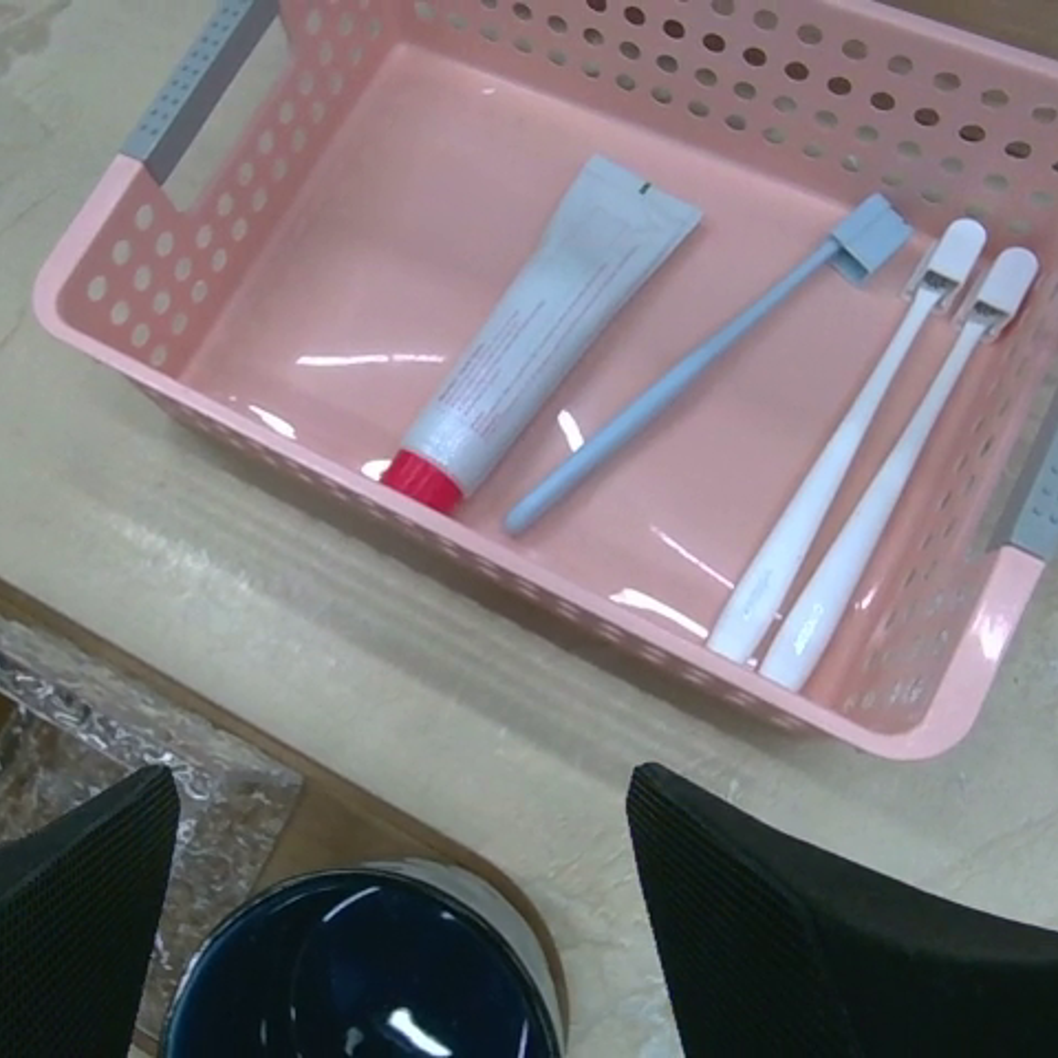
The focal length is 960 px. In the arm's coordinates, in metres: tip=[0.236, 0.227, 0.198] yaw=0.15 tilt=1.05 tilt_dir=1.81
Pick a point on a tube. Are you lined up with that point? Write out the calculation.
Tube: pixel (618, 230)
Going straight down, the gripper lands at: (490, 814)
Error right in the picture ≈ 0.056 m
Error up in the picture ≈ 0.207 m
Picture right, in the arm's axes = (cos(yaw), sin(yaw)) = (cos(0.15), sin(0.15)) = (0.989, 0.149)
Picture up, in the arm's axes = (-sin(yaw), cos(yaw)) = (-0.149, 0.989)
Move = error right × picture right + error up × picture up = 0.056 × (0.989, 0.149) + 0.207 × (-0.149, 0.989) = (0.025, 0.213) m
New position = tip + move = (0.236, 0.227) + (0.025, 0.213) = (0.261, 0.440) m
Distance to move = √(0.025² + 0.213²) = 0.214 m
Lined up (within 0.02 m)? 0.214 ≥ 0.02, so no
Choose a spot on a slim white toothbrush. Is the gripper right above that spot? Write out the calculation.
Slim white toothbrush: pixel (801, 644)
Going straight down, the gripper lands at: (490, 814)
Error right in the picture ≈ 0.105 m
Error up in the picture ≈ 0.052 m
Picture right, in the arm's axes = (cos(yaw), sin(yaw)) = (cos(0.15), sin(0.15)) = (0.989, 0.149)
Picture up, in the arm's axes = (-sin(yaw), cos(yaw)) = (-0.149, 0.989)
Move = error right × picture right + error up × picture up = 0.105 × (0.989, 0.149) + 0.052 × (-0.149, 0.989) = (0.096, 0.067) m
New position = tip + move = (0.236, 0.227) + (0.096, 0.067) = (0.332, 0.294) m
Distance to move = √(0.096² + 0.067²) = 0.117 m
Lined up (within 0.02 m)? 0.117 ≥ 0.02, so no
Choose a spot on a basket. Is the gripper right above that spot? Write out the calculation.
Basket: pixel (281, 303)
Going straight down, the gripper lands at: (490, 814)
Error right in the picture ≈ -0.078 m
Error up in the picture ≈ 0.196 m
Picture right, in the arm's axes = (cos(yaw), sin(yaw)) = (cos(0.15), sin(0.15)) = (0.989, 0.149)
Picture up, in the arm's axes = (-sin(yaw), cos(yaw)) = (-0.149, 0.989)
Move = error right × picture right + error up × picture up = -0.078 × (0.989, 0.149) + 0.196 × (-0.149, 0.989) = (-0.106, 0.182) m
New position = tip + move = (0.236, 0.227) + (-0.106, 0.182) = (0.130, 0.409) m
Distance to move = √((-0.106)² + 0.182²) = 0.211 m
Lined up (within 0.02 m)? 0.211 ≥ 0.02, so no
